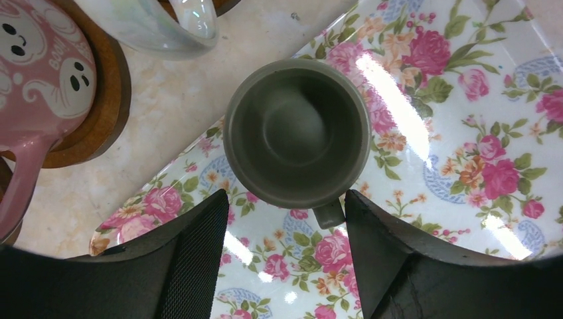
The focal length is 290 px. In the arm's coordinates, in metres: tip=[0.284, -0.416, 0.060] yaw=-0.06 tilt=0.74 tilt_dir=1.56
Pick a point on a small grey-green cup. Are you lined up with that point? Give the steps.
Small grey-green cup: at (296, 132)
Spot straight below the gripper: (286, 196)
Offset right in the picture ≈ 0.005 m
Offset up in the picture ≈ 0.033 m
Picture right, in the arm's axes = (cos(yaw), sin(yaw)) = (cos(-0.06), sin(-0.06)) = (0.998, -0.060)
Picture up, in the arm's axes = (-sin(yaw), cos(yaw)) = (0.060, 0.998)
Move = offset right × picture right + offset up × picture up = 0.005 × (0.998, -0.060) + 0.033 × (0.060, 0.998) = (0.007, 0.033) m
New position = tip + move = (0.284, -0.416) + (0.007, 0.033) = (0.291, -0.383) m
Length of the move = √(0.007² + 0.033²) = 0.034 m
Lined up (within 0.02 m)? 0.034 ≥ 0.02, so no
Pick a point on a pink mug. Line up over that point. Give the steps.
Pink mug: at (48, 68)
Spot straight below the gripper: (286, 196)
Offset right in the picture ≈ -0.111 m
Offset up in the picture ≈ 0.062 m
Picture right, in the arm's axes = (cos(yaw), sin(yaw)) = (cos(-0.06), sin(-0.06)) = (0.998, -0.060)
Picture up, in the arm's axes = (-sin(yaw), cos(yaw)) = (0.060, 0.998)
Move = offset right × picture right + offset up × picture up = -0.111 × (0.998, -0.060) + 0.062 × (0.060, 0.998) = (-0.107, 0.069) m
New position = tip + move = (0.284, -0.416) + (-0.107, 0.069) = (0.177, -0.347) m
Length of the move = √((-0.107)² + 0.069²) = 0.127 m
Lined up already (within 0.02 m)? 0.127 ≥ 0.02, so no
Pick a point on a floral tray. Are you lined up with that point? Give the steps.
Floral tray: at (462, 91)
Spot straight below the gripper: (286, 196)
Offset right in the picture ≈ 0.105 m
Offset up in the picture ≈ 0.057 m
Picture right, in the arm's axes = (cos(yaw), sin(yaw)) = (cos(-0.06), sin(-0.06)) = (0.998, -0.060)
Picture up, in the arm's axes = (-sin(yaw), cos(yaw)) = (0.060, 0.998)
Move = offset right × picture right + offset up × picture up = 0.105 × (0.998, -0.060) + 0.057 × (0.060, 0.998) = (0.108, 0.051) m
New position = tip + move = (0.284, -0.416) + (0.108, 0.051) = (0.392, -0.365) m
Length of the move = √(0.108² + 0.051²) = 0.119 m
Lined up (within 0.02 m)? 0.119 ≥ 0.02, so no
